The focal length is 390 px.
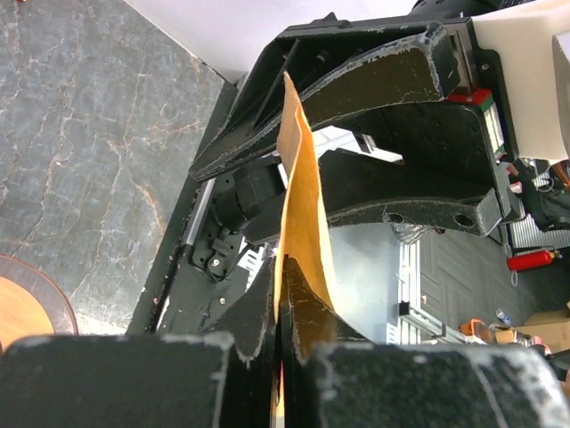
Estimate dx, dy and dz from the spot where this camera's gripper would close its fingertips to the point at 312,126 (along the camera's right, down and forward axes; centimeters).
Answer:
(1.3, -5.5, 0.9)

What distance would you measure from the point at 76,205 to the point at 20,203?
5.6 cm

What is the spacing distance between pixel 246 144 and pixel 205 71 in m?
0.560

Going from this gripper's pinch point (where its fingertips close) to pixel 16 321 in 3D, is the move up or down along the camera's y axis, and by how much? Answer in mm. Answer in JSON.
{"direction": "down", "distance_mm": 56}

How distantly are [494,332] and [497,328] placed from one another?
9.5cm

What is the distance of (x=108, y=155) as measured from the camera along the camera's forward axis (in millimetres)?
501

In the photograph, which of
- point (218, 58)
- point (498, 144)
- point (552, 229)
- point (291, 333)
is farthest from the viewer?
point (552, 229)

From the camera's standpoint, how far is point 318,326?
0.080m

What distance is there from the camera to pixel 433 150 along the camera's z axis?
0.540 ft

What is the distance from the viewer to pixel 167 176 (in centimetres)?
55.3

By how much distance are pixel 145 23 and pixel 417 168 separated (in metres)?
0.590

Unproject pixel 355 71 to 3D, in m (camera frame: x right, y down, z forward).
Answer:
(0.025, -0.049, 0.133)

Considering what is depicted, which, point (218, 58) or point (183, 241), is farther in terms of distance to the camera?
point (218, 58)

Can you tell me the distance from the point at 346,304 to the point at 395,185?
57.9 centimetres

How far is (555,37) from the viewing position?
0.111m

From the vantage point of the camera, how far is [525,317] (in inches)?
145.50

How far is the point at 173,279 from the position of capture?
0.509 meters

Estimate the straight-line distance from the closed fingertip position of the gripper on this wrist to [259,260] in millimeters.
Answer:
473

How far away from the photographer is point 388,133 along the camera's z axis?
0.179 metres

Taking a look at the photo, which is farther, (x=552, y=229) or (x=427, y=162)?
(x=552, y=229)

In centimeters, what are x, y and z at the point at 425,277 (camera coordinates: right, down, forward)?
(94.8, 43.2, 259.7)

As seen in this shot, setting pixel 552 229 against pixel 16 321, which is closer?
pixel 16 321

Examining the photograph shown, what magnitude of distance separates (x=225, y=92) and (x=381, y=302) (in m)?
0.522

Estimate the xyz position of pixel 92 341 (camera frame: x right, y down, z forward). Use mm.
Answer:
(-17, 11, 33)

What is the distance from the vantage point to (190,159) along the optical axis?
0.590 m

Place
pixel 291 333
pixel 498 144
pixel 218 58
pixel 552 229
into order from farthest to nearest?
pixel 552 229, pixel 218 58, pixel 498 144, pixel 291 333

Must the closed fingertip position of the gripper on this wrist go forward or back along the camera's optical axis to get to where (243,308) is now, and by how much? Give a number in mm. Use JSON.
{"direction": "back", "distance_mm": 57}
